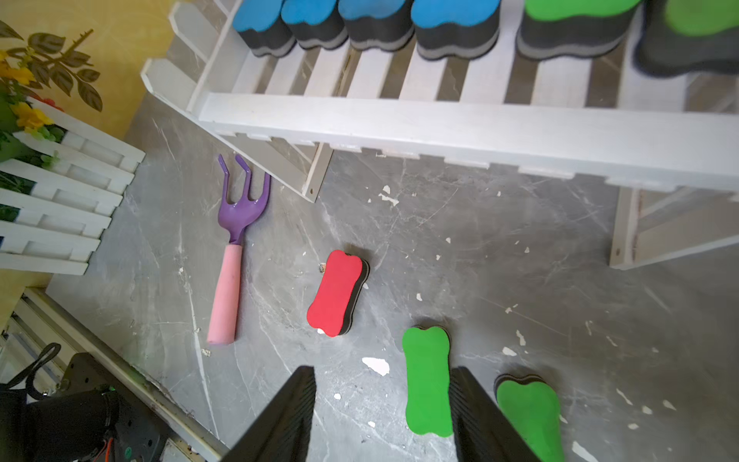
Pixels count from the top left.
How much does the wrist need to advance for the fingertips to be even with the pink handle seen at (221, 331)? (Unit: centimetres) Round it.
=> about 14 cm
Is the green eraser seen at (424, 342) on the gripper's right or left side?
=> right
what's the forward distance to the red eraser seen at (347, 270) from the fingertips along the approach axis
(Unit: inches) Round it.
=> about 6 in
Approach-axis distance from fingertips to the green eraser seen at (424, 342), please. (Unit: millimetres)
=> about 88 mm
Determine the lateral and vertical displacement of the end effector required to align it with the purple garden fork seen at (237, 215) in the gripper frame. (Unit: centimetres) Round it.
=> left 18 cm and down 4 cm
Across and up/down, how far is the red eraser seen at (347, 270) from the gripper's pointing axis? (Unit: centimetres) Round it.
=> left 3 cm and down 5 cm
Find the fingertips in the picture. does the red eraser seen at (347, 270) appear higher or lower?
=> higher
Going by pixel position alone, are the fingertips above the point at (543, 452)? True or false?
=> true
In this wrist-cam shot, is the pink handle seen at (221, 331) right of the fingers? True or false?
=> false
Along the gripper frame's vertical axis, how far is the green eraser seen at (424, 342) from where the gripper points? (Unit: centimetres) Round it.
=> down 8 cm
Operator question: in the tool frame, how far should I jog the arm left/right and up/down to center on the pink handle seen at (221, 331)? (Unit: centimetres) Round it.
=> left 16 cm and down 12 cm
